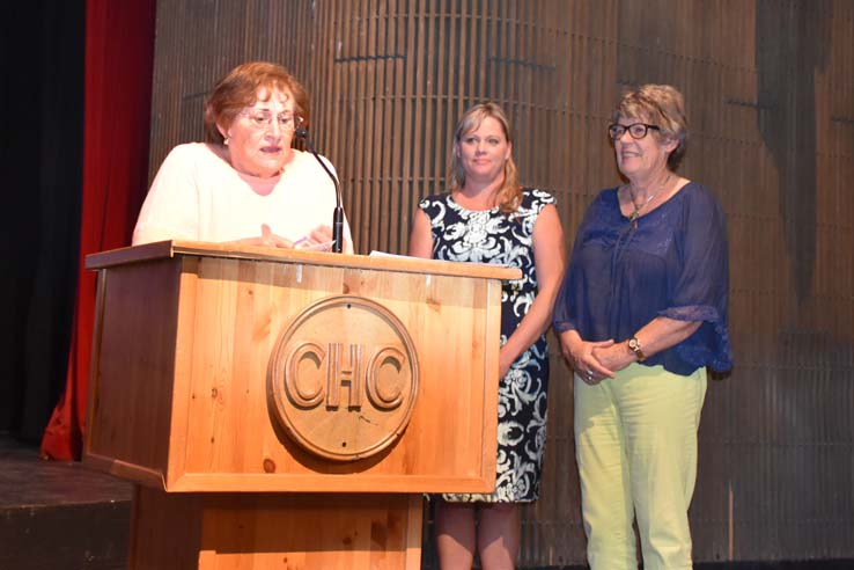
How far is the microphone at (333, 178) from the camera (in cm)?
206.1
